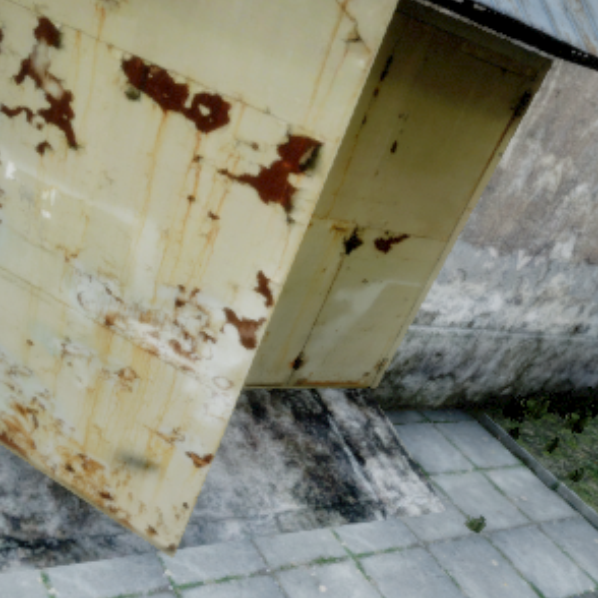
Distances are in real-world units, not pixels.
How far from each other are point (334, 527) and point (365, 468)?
1.11 meters

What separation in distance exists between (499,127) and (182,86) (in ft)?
15.0

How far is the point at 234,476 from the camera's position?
251 inches

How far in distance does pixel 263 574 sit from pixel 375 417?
3.23 m

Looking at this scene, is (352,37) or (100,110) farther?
(100,110)

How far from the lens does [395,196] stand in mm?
7279

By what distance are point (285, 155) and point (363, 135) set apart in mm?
3080

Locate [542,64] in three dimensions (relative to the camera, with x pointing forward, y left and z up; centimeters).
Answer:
(744, -230, 216)

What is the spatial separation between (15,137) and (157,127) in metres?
1.09

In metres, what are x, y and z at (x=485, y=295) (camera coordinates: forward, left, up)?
(9.04, -2.34, -0.07)

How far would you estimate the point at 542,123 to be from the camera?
7.92m

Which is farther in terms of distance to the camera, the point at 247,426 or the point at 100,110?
the point at 247,426

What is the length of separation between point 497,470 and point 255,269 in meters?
6.30

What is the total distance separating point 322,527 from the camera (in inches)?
252

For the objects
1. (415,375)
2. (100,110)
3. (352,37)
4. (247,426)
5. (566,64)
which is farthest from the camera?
(415,375)

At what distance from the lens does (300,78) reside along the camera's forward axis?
143 inches

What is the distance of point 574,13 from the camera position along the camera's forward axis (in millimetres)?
5465

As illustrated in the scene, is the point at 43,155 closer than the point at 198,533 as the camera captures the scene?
Yes

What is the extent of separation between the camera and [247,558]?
18.4 feet

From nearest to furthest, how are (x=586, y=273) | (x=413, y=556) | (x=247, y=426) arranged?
(x=413, y=556), (x=247, y=426), (x=586, y=273)

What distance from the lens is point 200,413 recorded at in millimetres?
4296

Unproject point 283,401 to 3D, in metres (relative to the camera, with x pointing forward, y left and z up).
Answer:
(7.70, 0.20, -1.26)

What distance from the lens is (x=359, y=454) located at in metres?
7.61
